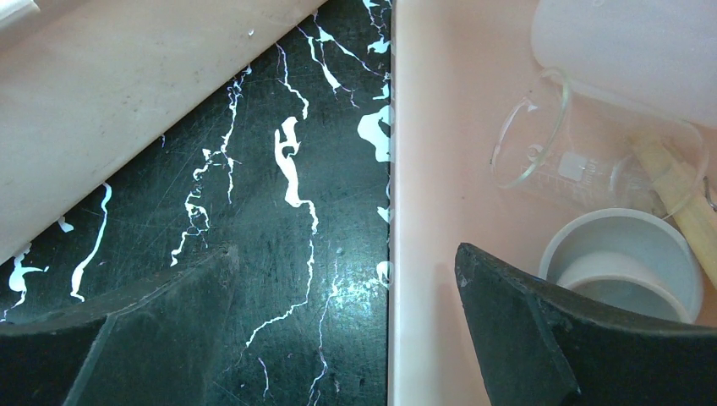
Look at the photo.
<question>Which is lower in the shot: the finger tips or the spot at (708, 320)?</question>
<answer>The spot at (708, 320) is lower in the shot.</answer>
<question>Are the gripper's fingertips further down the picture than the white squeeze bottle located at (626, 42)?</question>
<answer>Yes.</answer>
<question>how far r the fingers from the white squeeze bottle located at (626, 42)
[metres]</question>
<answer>The gap is 0.201 m.</answer>
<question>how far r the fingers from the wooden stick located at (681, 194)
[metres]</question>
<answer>The gap is 0.160 m.</answer>
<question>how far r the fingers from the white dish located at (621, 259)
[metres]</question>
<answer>The gap is 0.119 m.</answer>
